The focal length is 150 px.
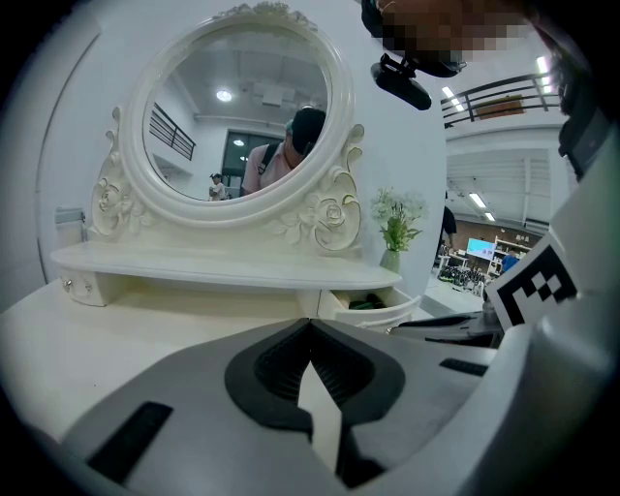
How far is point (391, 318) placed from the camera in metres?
0.17

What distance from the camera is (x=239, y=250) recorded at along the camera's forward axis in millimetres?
275

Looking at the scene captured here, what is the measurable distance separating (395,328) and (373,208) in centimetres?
22.9

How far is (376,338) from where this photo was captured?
2.90 inches

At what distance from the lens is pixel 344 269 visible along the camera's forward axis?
264 millimetres

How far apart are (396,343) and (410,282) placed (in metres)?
0.64

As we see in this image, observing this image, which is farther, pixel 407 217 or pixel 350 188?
pixel 350 188

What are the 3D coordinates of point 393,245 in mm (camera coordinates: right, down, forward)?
(204, -5, 321)

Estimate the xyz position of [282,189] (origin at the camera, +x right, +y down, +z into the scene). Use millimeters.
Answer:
(-49, -109, 261)

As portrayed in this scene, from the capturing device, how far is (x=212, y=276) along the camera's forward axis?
6.52 inches

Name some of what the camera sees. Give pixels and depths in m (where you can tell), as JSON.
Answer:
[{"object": "oval mirror", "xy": [237, 117]}, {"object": "low shelf", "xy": [222, 270], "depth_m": 0.181}]

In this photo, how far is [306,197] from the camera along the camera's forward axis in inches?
11.53

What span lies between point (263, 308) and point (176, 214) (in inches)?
9.41

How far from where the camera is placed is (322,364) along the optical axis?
83 millimetres

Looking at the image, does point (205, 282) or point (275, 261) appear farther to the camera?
point (275, 261)

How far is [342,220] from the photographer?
1.000 ft

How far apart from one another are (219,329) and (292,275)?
5.57 inches

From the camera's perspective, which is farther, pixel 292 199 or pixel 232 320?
pixel 292 199
